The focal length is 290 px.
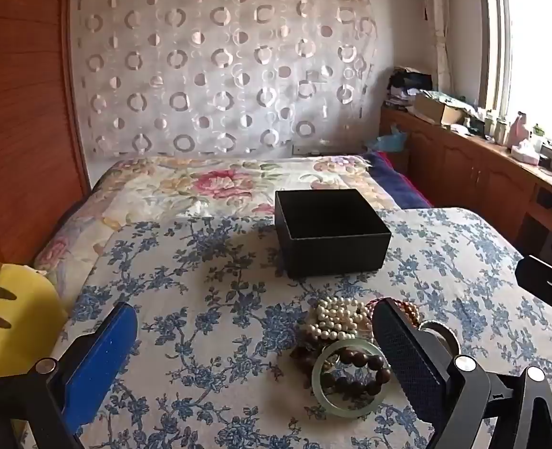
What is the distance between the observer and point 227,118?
6.760 ft

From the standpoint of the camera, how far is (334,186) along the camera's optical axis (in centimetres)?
129.7

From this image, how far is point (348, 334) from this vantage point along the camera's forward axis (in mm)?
256

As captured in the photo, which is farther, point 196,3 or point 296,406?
point 196,3

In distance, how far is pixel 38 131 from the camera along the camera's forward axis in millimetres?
775

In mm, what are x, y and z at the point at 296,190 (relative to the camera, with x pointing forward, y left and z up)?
(429, -30, 49)

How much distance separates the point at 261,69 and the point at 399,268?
1.965 metres

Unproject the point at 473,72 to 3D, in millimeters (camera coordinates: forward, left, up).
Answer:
(1558, -1451, 1079)

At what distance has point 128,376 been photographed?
21.9cm

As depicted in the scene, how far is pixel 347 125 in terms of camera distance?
7.275 feet

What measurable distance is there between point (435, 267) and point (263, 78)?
6.461 ft

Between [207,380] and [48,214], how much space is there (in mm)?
1027

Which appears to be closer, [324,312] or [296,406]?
[296,406]

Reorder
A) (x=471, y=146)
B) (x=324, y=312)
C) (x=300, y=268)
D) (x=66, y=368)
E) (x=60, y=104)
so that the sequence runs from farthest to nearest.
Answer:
(x=471, y=146)
(x=60, y=104)
(x=300, y=268)
(x=324, y=312)
(x=66, y=368)

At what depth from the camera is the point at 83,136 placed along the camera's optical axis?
186.3 centimetres

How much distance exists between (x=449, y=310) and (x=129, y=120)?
2247 mm

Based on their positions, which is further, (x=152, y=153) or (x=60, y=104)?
(x=152, y=153)

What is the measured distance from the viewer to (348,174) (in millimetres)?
1422

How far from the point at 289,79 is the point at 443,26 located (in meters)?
1.327

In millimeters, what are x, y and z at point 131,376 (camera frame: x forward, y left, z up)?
(220, 130, -141)

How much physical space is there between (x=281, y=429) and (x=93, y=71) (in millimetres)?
2360

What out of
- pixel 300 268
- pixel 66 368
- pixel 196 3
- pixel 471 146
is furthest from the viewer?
pixel 196 3

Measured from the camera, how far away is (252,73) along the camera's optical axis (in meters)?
1.926
